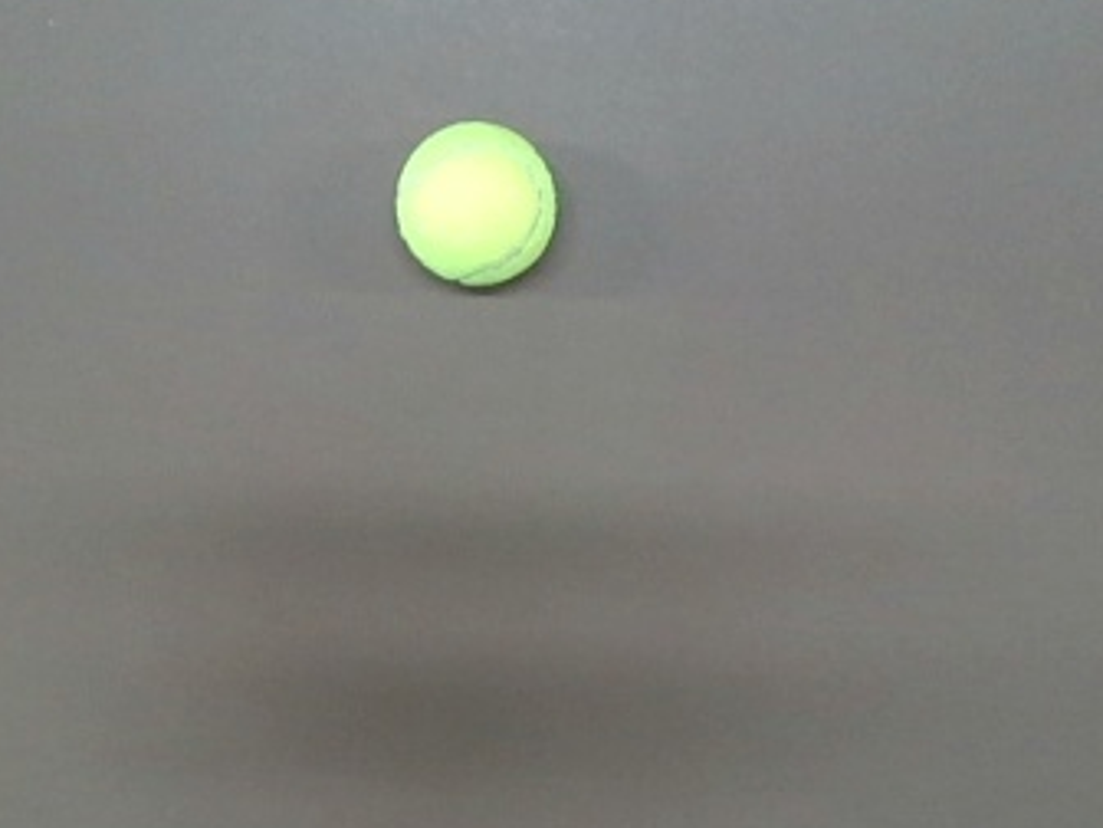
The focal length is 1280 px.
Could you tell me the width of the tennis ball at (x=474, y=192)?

6.4 cm.

